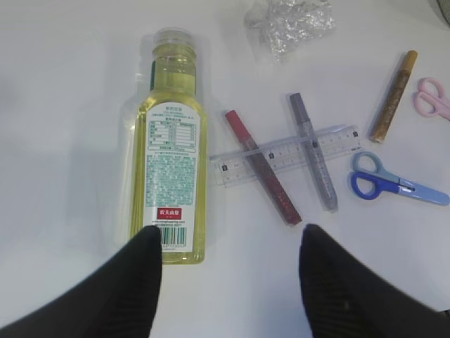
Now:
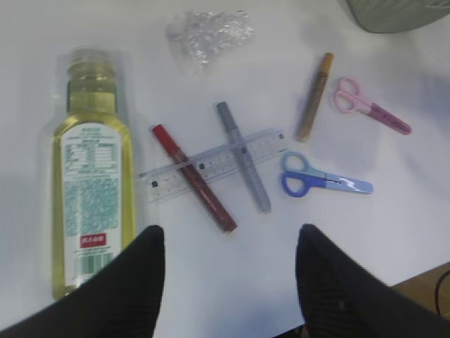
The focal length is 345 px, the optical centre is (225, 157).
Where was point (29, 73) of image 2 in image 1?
[117, 51]
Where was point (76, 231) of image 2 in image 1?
[154, 202]
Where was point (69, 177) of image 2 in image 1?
[151, 151]
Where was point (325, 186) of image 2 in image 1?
[397, 191]
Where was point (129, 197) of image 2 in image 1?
[203, 177]
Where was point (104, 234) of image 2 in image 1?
[179, 209]
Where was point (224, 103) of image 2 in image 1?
[298, 94]
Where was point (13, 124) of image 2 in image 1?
[99, 98]
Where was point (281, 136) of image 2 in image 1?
[355, 134]
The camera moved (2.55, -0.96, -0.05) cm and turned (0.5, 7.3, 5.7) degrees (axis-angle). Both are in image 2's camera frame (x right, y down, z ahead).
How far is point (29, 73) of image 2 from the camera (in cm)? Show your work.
In image 1: (117, 51)
Lens distortion: small
Corrected for the turn = (117, 51) rotated by (-0.5, -7.3, -5.7) degrees = (56, 63)
Shift in x = 56 − 29 = 27 px
Pixels from centre = 56 − 225 = -169 px
Depth = (focal length × move right − pixels from centre × move ahead) ÷ shift = (345 × 2.55 − (-169) × (-0.05)) ÷ 27 = (879.75 − 8.45) ÷ 27 = 871.3 ÷ 27 = 32.3 cm
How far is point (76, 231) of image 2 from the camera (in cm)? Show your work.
In image 1: (154, 202)
Lens distortion: small
Corrected for the turn = (154, 202) rotated by (-0.5, -7.3, -5.7) degrees = (112, 216)
Shift in x = 112 − 76 = 36 px
Pixels from centre = 112 − 225 = -113 px
Depth = (focal length × move right − pixels from centre × move ahead) ÷ shift = (345 × 2.55 − (-113) × (-0.05)) ÷ 36 = (879.75 − 5.65) ÷ 36 = 874.1 ÷ 36 = 24.3 cm
